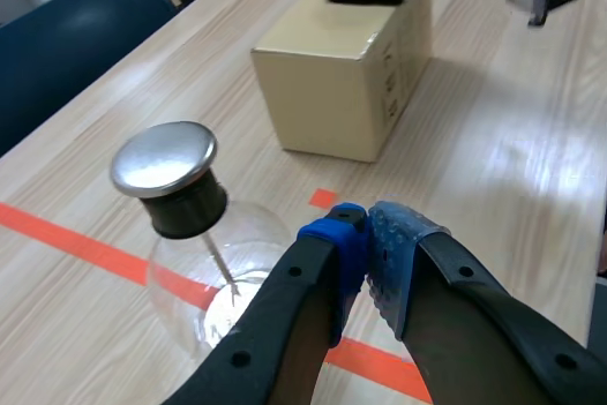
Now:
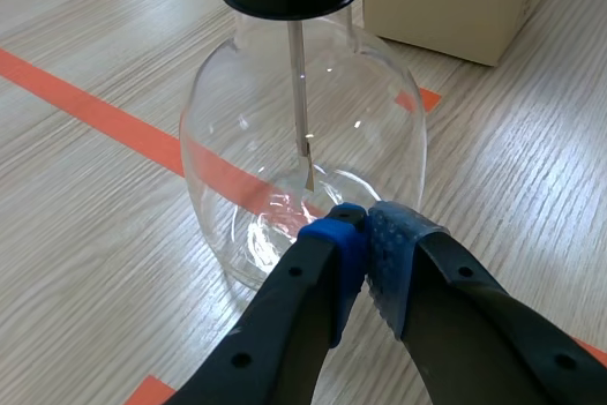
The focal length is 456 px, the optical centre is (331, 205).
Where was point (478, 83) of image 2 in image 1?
[362, 178]
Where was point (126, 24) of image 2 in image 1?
[104, 170]
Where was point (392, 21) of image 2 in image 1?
[298, 138]
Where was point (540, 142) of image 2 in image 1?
hidden
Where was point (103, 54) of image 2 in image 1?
[91, 200]
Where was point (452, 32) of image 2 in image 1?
[340, 143]
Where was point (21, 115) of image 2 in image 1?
[41, 263]
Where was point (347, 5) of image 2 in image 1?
[221, 216]
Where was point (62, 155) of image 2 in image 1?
[76, 290]
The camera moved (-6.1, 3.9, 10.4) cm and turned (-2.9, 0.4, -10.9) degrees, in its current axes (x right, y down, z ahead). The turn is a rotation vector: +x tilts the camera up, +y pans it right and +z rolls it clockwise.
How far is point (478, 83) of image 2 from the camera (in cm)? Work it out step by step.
In image 1: (362, 178)
Lens distortion: small
With the camera's turn undone = (362, 178) rotated by (2.9, -0.4, 10.9) degrees = (366, 161)
Shift in x = 366 - 478 = -112 px
Pixels from centre = 366 - 331 = 35 px
Depth = (focal length × move right - pixels from centre × move ahead) / shift = (456 × (-6.1) - 35 × 10.4) / (-112) = (-2781.6 - 364) / (-112) = -3145.6 / (-112) = 28.1 cm
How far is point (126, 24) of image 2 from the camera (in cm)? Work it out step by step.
In image 1: (104, 170)
Lens distortion: small
With the camera's turn undone = (104, 170) rotated by (2.9, -0.4, 10.9) degrees = (111, 103)
Shift in y = 103 - 24 = 79 px
Pixels from centre = 103 - 205 = -102 px
Depth = (focal length × move down - pixels from centre × move ahead) / shift = (456 × 3.9 - (-102) × 10.4) / 79 = (1778.4 - (-1060.8)) / 79 = 2839.2 / 79 = 35.9 cm
